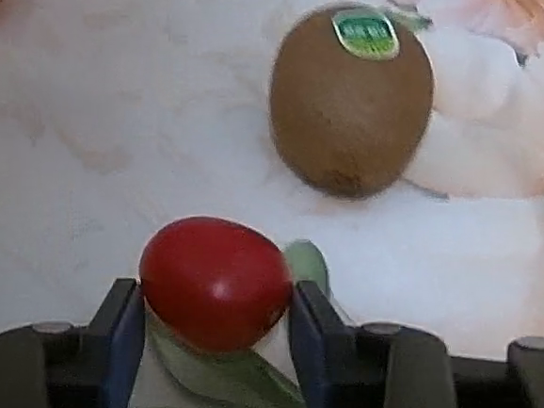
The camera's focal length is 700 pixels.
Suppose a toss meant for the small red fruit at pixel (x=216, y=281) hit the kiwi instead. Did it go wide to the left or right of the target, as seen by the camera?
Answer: right
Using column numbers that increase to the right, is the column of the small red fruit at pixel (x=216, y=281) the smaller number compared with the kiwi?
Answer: yes
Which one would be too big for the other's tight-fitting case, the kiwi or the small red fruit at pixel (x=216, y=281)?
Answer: the kiwi
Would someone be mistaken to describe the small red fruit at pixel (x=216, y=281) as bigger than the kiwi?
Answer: yes
